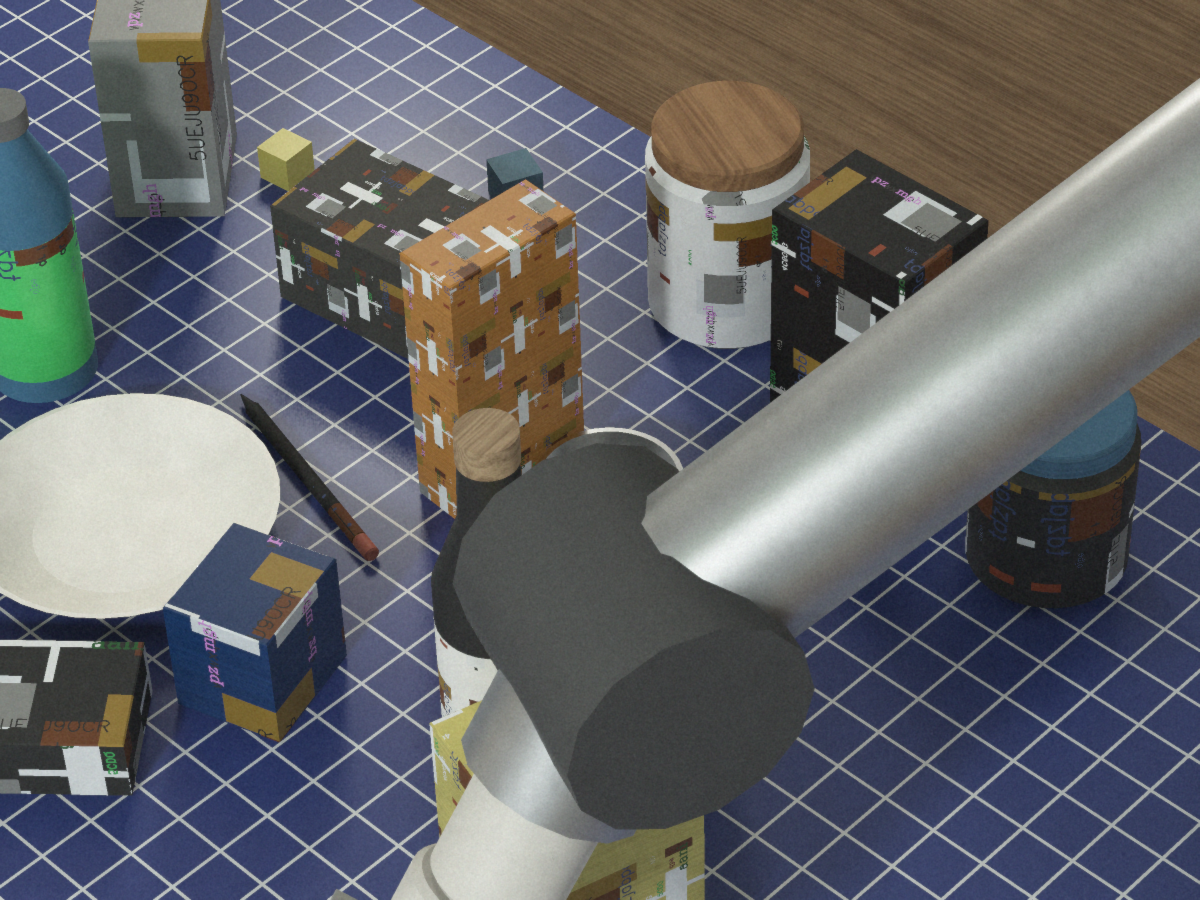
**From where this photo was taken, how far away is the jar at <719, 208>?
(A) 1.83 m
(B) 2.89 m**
A

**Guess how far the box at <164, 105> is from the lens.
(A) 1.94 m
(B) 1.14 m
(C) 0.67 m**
A

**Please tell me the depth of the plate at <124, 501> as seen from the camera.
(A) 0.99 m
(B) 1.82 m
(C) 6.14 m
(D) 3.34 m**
B

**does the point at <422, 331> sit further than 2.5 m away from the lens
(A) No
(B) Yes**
A

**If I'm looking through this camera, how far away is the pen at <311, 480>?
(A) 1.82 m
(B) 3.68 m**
A

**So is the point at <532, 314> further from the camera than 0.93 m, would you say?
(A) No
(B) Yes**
B

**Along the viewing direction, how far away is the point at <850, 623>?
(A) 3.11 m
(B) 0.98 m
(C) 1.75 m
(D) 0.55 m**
C

